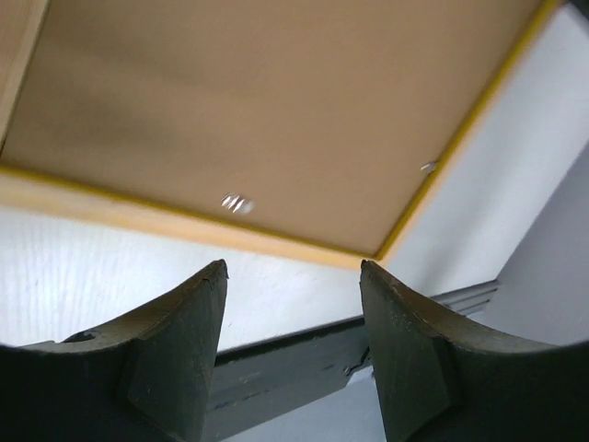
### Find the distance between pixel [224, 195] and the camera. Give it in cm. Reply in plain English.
Looking through the camera, pixel [224, 195] is about 23.0 centimeters away.

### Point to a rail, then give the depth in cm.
[139, 216], 20.5 centimeters

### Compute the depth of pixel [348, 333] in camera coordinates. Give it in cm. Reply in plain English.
From where the picture was taken, pixel [348, 333] is about 42.6 centimeters away.

